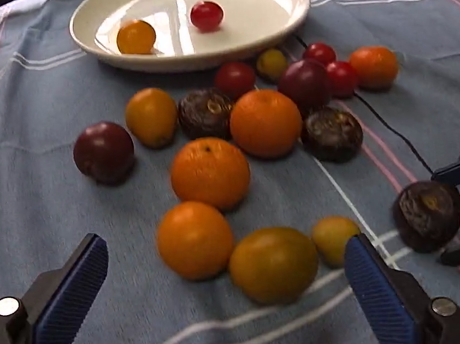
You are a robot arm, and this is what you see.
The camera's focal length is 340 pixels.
Question: After trading the spots of the yellow cherry tomato near x=136, y=37 and the yellow-green plum near x=274, y=264, which way would the yellow-green plum near x=274, y=264 have moved in the picture, left or right?
Answer: left

Question: Suppose the yellow-green plum near x=274, y=264 and the yellow cherry tomato near x=136, y=37 switched positions. On which side of the yellow-green plum near x=274, y=264 would the yellow cherry tomato near x=136, y=37 then be, left or right?
Answer: right

Question: If this photo were flipped upside down, would the yellow-green plum near x=274, y=264 appear below the yellow cherry tomato near x=136, y=37?
Answer: no

